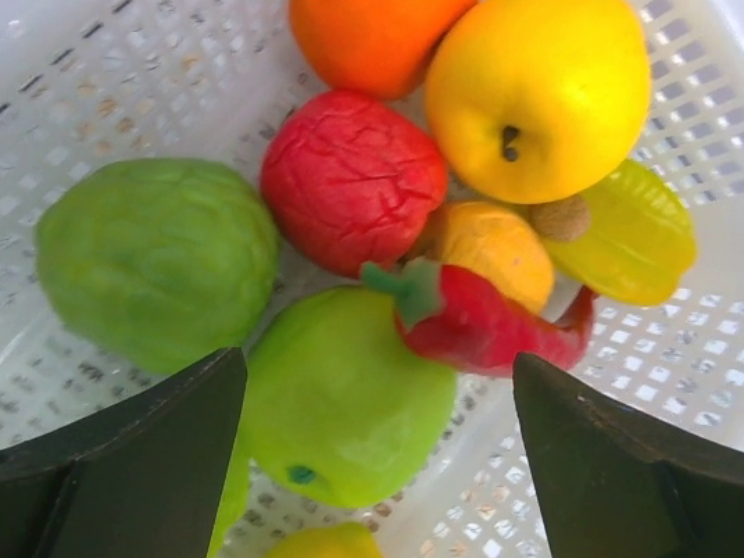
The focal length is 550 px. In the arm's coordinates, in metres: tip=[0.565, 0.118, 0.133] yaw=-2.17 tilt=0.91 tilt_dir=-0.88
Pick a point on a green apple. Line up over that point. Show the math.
Green apple: pixel (344, 415)
Going straight down, the gripper lands at: (348, 353)
Gap right in the picture ~ -0.001 m
Gap up in the picture ~ -0.019 m
Picture right, in the arm's axes = (cos(yaw), sin(yaw)) = (cos(-2.17), sin(-2.17)) = (-0.564, -0.826)
Picture up, in the arm's axes = (-sin(yaw), cos(yaw)) = (0.826, -0.564)
Move = gap right * picture right + gap up * picture up = -0.001 * (-0.564, -0.826) + (-0.019) * (0.826, -0.564) = (-0.015, 0.012) m
Goal = tip + move = (0.565, 0.118) + (-0.015, 0.012) = (0.550, 0.130) m
Distance to move = sqrt((-0.015)**2 + 0.012**2) = 0.019 m
Lined up already (within 0.02 m)? 0.019 < 0.02, so yes
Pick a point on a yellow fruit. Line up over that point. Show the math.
Yellow fruit: pixel (539, 89)
Going straight down, the gripper lands at: (348, 353)
Gap right in the picture ~ 0.052 m
Gap up in the picture ~ 0.083 m
Picture right, in the arm's axes = (cos(yaw), sin(yaw)) = (cos(-2.17), sin(-2.17)) = (-0.564, -0.826)
Picture up, in the arm's axes = (-sin(yaw), cos(yaw)) = (0.826, -0.564)
Move = gap right * picture right + gap up * picture up = 0.052 * (-0.564, -0.826) + 0.083 * (0.826, -0.564) = (0.039, -0.090) m
Goal = tip + move = (0.565, 0.118) + (0.039, -0.090) = (0.604, 0.028) m
Distance to move = sqrt(0.039**2 + (-0.090)**2) = 0.098 m
Lined up already (within 0.02 m)? 0.098 >= 0.02, so no
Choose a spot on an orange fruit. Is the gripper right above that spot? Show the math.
Orange fruit: pixel (369, 20)
Going straight down, the gripper lands at: (348, 353)
Gap right in the picture ~ 0.006 m
Gap up in the picture ~ 0.108 m
Picture right, in the arm's axes = (cos(yaw), sin(yaw)) = (cos(-2.17), sin(-2.17)) = (-0.564, -0.826)
Picture up, in the arm's axes = (-sin(yaw), cos(yaw)) = (0.826, -0.564)
Move = gap right * picture right + gap up * picture up = 0.006 * (-0.564, -0.826) + 0.108 * (0.826, -0.564) = (0.086, -0.066) m
Goal = tip + move = (0.565, 0.118) + (0.086, -0.066) = (0.651, 0.052) m
Distance to move = sqrt(0.086**2 + (-0.066)**2) = 0.108 m
Lined up (within 0.02 m)? 0.108 >= 0.02, so no
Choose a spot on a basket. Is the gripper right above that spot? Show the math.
Basket: pixel (685, 360)
Going straight down, the gripper lands at: (348, 353)
Gap right in the picture ~ 0.153 m
Gap up in the picture ~ -0.009 m
Picture right, in the arm's axes = (cos(yaw), sin(yaw)) = (cos(-2.17), sin(-2.17)) = (-0.564, -0.826)
Picture up, in the arm's axes = (-sin(yaw), cos(yaw)) = (0.826, -0.564)
Move = gap right * picture right + gap up * picture up = 0.153 * (-0.564, -0.826) + (-0.009) * (0.826, -0.564) = (-0.094, -0.121) m
Goal = tip + move = (0.565, 0.118) + (-0.094, -0.121) = (0.471, -0.003) m
Distance to move = sqrt((-0.094)**2 + (-0.121)**2) = 0.153 m
Lined up (within 0.02 m)? 0.153 >= 0.02, so no
